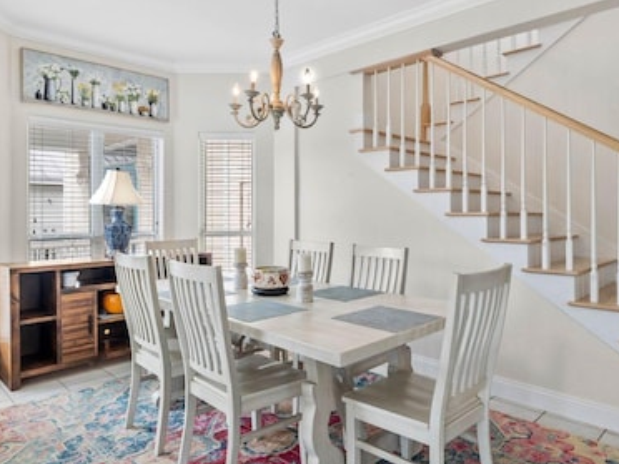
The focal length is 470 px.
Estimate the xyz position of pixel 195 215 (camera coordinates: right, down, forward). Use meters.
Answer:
(-1.18, -0.18, 4.91)

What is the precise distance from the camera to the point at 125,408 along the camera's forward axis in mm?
3108

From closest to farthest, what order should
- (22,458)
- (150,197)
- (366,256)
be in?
(22,458)
(366,256)
(150,197)

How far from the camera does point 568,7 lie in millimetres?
2752

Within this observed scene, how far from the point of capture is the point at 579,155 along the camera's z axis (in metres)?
3.79

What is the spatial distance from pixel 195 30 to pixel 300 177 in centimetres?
158

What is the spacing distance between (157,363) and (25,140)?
2.49 m

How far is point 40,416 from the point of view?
298 cm

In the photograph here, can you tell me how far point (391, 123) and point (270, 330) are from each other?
289 centimetres

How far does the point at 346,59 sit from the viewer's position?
160 inches

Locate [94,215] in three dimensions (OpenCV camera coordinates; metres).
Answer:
(-1.97, -0.16, 4.34)

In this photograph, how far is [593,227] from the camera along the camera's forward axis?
2747 mm

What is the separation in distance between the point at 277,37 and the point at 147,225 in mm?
2726

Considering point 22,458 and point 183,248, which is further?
point 183,248

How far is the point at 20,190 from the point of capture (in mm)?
3907

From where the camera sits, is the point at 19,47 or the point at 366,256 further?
the point at 19,47

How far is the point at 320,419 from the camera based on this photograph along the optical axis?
81.4 inches

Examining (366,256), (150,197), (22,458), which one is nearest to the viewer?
(22,458)

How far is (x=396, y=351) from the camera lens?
2.46 m

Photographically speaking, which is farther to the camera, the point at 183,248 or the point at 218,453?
the point at 183,248

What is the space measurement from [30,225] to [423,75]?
3.50 meters

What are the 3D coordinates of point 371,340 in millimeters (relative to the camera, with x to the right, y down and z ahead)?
(250, 428, 1881)

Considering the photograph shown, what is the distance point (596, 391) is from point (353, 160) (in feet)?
7.87
